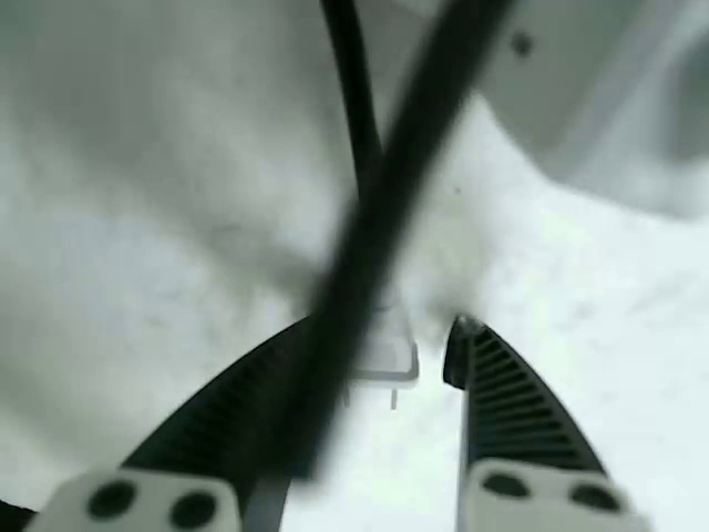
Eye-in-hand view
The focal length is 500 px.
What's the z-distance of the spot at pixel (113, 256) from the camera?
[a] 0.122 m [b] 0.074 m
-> [a] 0.122 m
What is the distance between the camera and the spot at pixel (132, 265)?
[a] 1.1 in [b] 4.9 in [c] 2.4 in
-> [b] 4.9 in
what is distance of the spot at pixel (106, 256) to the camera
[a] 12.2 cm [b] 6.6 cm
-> [a] 12.2 cm
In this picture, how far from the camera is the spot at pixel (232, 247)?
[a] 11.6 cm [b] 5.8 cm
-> [a] 11.6 cm
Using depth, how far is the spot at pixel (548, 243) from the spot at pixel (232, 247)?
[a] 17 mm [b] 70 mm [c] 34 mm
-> [b] 70 mm
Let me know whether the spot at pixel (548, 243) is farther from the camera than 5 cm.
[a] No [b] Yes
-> [b] Yes
